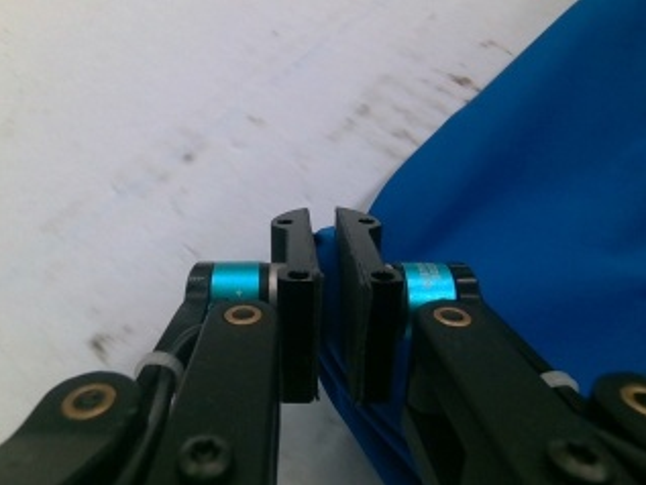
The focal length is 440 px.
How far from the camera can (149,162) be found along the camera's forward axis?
165mm

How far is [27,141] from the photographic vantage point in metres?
0.164

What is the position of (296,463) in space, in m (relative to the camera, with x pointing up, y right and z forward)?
(-0.060, -0.007, 0.120)

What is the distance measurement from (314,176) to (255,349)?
113 millimetres

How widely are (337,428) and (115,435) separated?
0.087 m

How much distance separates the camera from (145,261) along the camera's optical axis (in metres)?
0.145

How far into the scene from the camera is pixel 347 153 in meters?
0.177

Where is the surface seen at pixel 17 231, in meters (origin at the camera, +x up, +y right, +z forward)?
(0.004, -0.107, 0.145)

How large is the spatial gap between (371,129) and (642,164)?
10.0cm

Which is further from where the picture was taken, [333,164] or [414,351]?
[333,164]

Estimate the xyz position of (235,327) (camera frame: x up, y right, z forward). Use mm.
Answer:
(-13, -14, 70)

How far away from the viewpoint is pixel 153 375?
2.47 inches

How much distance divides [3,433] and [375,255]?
11.4 cm

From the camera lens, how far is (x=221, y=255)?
14.9cm

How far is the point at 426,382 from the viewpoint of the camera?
0.074 m

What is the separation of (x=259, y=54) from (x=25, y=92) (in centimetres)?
10.3

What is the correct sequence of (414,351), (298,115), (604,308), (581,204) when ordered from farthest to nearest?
(298,115)
(581,204)
(604,308)
(414,351)

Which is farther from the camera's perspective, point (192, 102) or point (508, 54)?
point (508, 54)

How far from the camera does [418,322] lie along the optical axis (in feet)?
0.243

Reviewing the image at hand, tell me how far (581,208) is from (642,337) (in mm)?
51

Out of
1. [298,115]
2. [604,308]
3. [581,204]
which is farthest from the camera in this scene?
[298,115]

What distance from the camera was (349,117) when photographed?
0.186 meters

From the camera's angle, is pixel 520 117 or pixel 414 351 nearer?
pixel 414 351
